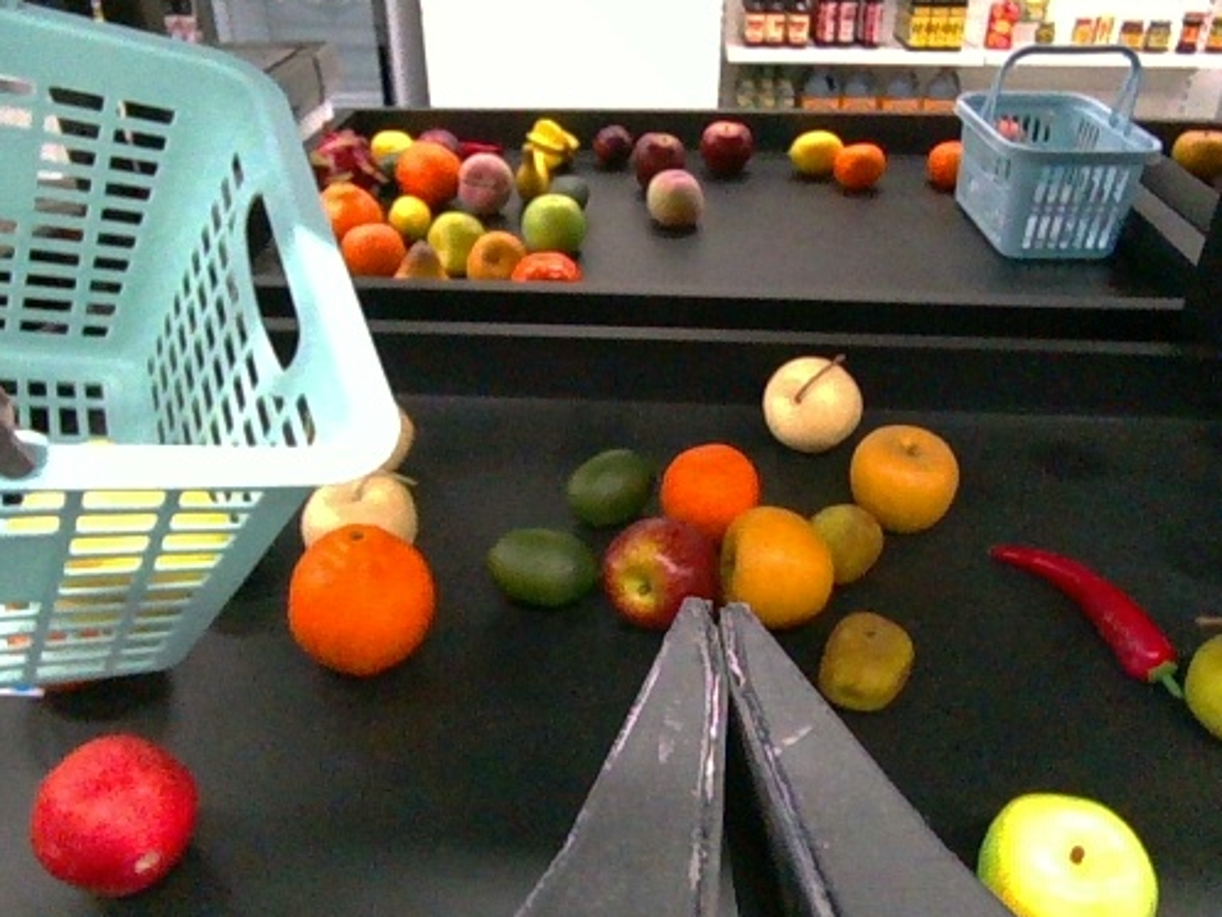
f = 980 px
how far apart the red apple at x=662, y=571 and the red chili at x=1095, y=606 Answer: Around 32.1 cm, point to point.
The red pomegranate-like fruit at x=109, y=814: how wide? Answer: Roughly 8.6 cm.
Which one is farther, camera-wise: the orange at x=362, y=601 or the light-blue basket at x=84, y=308? Answer: The more distant is the orange.
closer to camera: the red pomegranate-like fruit at x=109, y=814 or the red apple at x=662, y=571? Answer: The red pomegranate-like fruit is closer to the camera.
